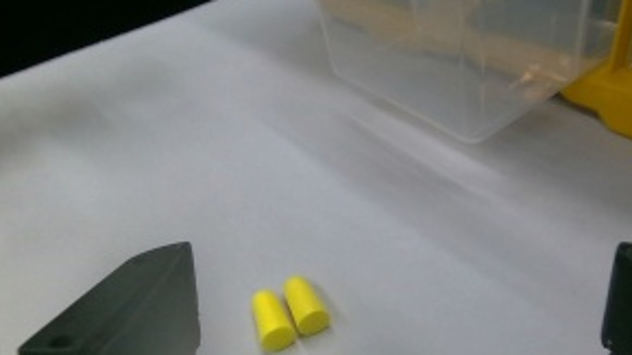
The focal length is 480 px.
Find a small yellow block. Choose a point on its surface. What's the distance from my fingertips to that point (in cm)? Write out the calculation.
Where the fingertips would meet: at (394, 259), depth ≈ 11.2 cm
Small yellow block: at (308, 308), depth ≈ 17.3 cm
Ahead = object depth − fingertip depth = 17.3 − 11.2 = 6.1 cm
Right of the fingertips ≈ -2.6 cm
Down from the fingertips ≈ 2.1 cm
Straight-line distance = √(ahead² + right² + down²) = √(6.1² + (-2.6)² + 2.1²) = 7.0 cm
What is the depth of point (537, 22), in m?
0.183
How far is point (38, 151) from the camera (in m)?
0.309
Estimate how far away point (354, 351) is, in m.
0.170
